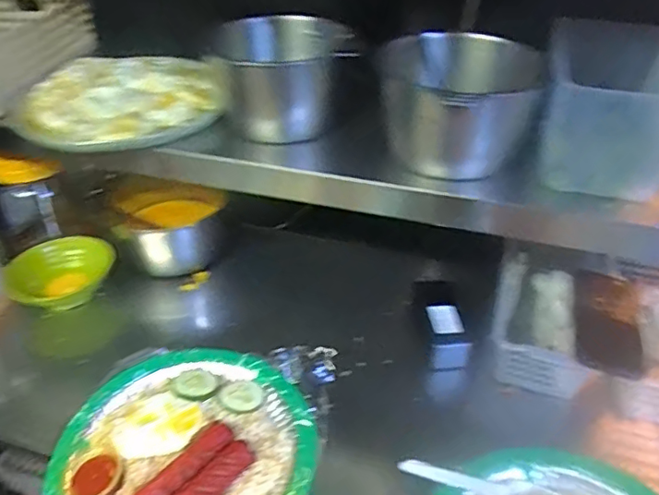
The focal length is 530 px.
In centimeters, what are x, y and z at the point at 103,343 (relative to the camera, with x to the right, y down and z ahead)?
(-34.1, 14.4, 80.5)

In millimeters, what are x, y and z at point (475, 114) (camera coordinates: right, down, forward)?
(140, -127, 508)

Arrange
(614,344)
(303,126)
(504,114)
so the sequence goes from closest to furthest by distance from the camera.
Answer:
(504,114), (303,126), (614,344)

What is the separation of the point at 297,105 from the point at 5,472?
810 mm

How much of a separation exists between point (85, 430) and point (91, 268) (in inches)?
13.43

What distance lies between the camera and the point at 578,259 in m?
0.81

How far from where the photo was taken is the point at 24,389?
2.638 feet

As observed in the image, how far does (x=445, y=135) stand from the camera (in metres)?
0.53

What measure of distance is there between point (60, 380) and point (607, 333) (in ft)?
2.58

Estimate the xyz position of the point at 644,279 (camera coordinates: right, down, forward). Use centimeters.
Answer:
(49.8, 5.0, 84.0)

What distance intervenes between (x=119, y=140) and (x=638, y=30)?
1.893 feet

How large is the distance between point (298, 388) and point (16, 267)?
0.52 m

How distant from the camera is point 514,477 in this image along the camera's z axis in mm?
520

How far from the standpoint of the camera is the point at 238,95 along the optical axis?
61.3cm

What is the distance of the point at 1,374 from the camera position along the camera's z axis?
0.79 metres

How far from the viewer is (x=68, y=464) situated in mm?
514

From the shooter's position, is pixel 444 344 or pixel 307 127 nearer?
pixel 307 127

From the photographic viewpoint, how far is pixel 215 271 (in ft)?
2.89

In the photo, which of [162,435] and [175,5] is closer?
[162,435]

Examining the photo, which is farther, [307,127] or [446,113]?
[307,127]

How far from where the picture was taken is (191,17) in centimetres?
73.0

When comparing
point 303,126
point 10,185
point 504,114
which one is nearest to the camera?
point 504,114

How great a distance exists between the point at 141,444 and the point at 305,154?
0.35 metres
